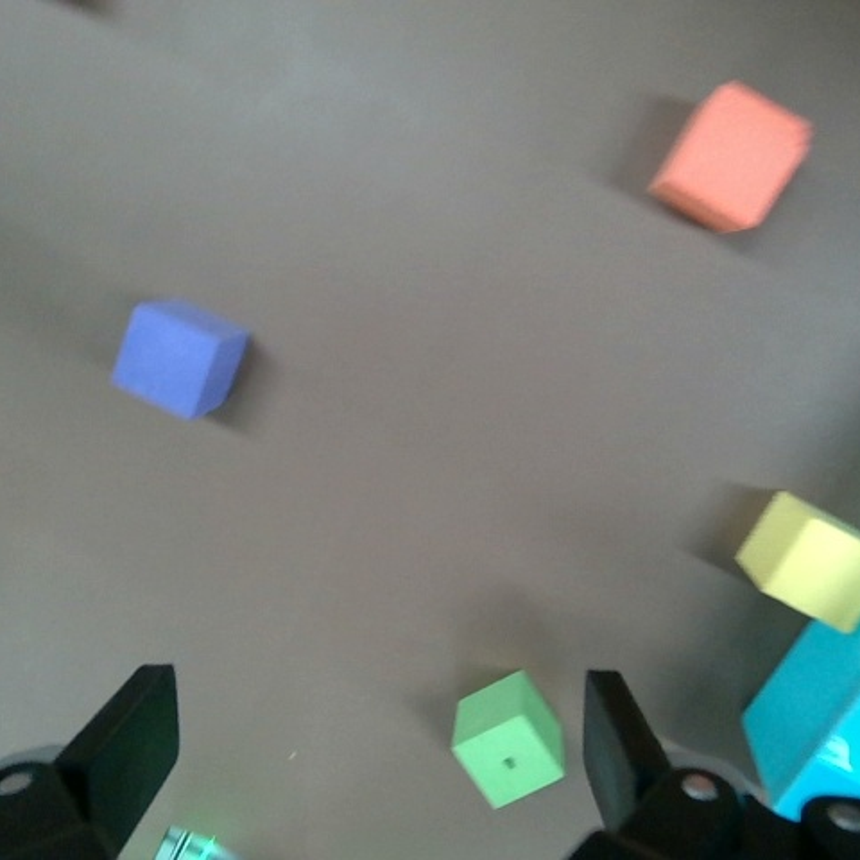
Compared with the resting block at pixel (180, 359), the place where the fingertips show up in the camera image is lower.
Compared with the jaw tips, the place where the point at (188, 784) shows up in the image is lower.
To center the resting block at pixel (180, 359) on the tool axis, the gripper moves 0.157 m left and 0.074 m up.
